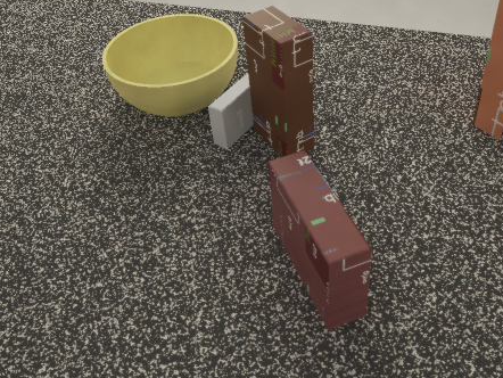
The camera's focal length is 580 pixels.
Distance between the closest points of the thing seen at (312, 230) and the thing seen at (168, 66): 0.126 metres
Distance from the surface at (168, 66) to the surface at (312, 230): 0.279 metres
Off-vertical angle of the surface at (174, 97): 9 degrees
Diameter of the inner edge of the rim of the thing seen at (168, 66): 0.105 metres
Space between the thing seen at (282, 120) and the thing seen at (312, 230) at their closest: 0.055 metres
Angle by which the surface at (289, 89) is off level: 90 degrees
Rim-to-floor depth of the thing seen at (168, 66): 0.039 metres
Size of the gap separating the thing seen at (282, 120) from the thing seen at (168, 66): 0.035 metres
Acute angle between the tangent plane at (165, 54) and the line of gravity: 34 degrees
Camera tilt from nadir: 45 degrees
